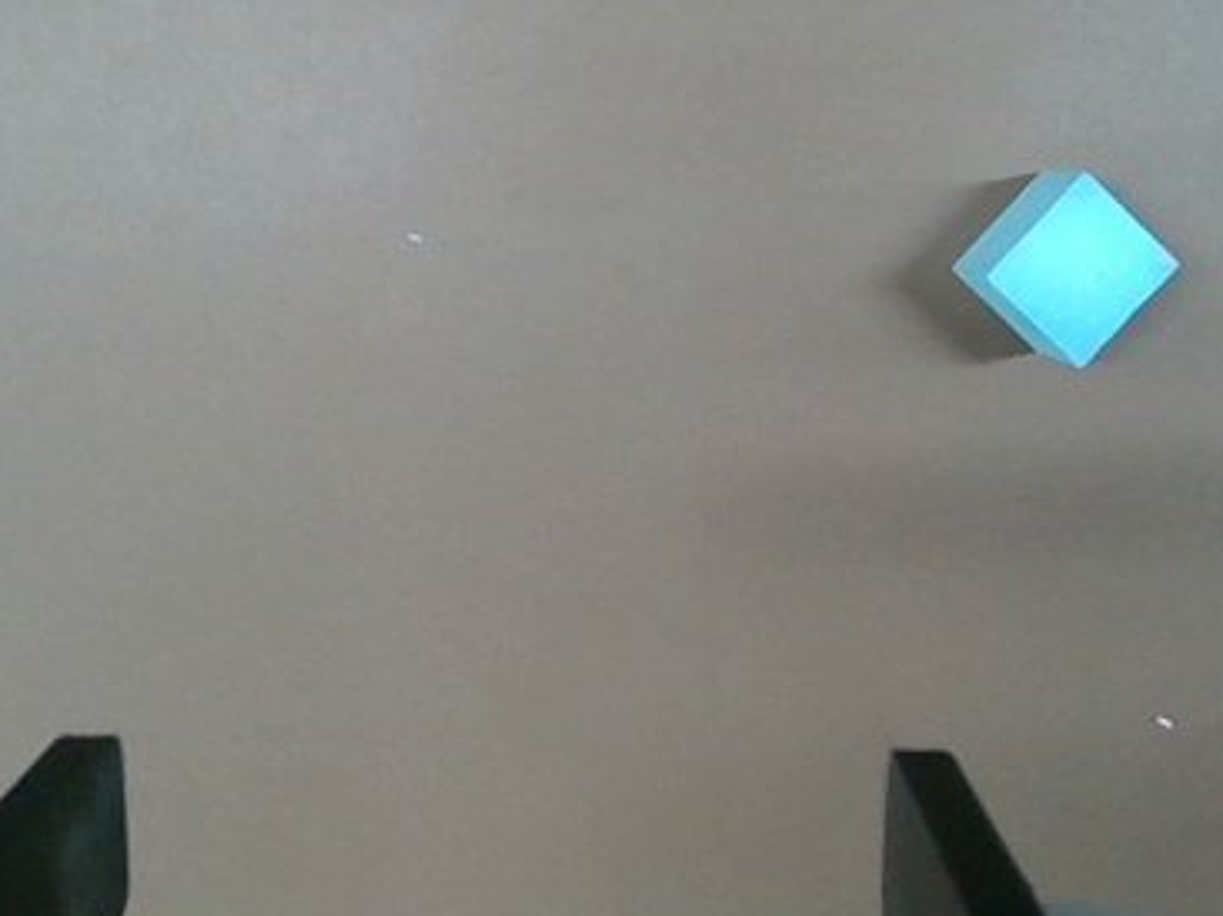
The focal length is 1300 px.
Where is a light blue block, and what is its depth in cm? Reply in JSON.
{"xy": [1070, 265], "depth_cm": 55.1}
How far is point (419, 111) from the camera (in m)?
0.605
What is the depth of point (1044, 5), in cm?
59.6
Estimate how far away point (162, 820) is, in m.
0.646
